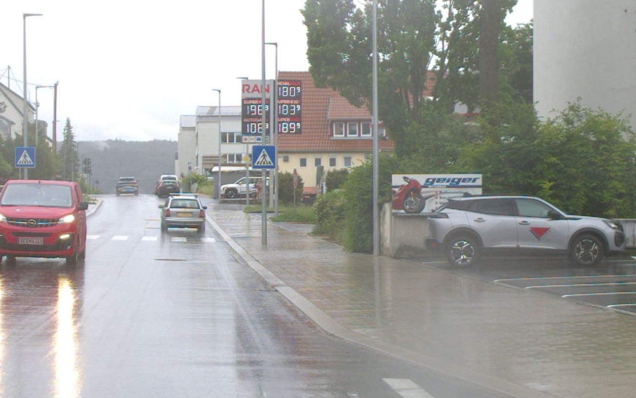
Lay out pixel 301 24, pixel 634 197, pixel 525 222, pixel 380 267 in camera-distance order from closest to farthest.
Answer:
pixel 525 222 < pixel 634 197 < pixel 380 267 < pixel 301 24

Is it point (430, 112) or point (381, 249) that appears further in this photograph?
point (430, 112)

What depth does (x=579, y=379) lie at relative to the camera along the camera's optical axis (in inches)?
574

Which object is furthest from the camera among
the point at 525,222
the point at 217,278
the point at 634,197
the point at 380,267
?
the point at 217,278

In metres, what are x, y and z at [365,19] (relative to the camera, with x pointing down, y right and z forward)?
(-5.71, 1.53, 54.49)

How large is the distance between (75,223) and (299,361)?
17.5 metres

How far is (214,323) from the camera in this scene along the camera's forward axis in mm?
52858

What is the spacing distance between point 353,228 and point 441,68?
5.86m

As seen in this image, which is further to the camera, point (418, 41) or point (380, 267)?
point (418, 41)

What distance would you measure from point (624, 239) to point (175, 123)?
21.0 meters

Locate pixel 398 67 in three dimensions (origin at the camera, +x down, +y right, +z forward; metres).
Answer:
(-4.07, 2.51, 53.14)

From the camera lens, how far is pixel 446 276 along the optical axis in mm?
41347

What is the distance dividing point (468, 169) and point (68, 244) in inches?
407

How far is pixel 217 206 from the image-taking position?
2581 inches

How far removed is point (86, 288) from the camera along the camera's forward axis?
3648cm

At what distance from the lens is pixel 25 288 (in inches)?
1417

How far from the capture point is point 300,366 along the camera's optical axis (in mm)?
52904

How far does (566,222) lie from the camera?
116ft

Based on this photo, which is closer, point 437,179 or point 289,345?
point 437,179

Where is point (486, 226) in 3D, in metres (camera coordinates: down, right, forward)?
(0.59, 3.55, 35.55)

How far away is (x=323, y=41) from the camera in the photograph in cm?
5469

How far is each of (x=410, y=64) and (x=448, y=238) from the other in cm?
1815

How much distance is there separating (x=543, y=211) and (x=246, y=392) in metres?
19.4
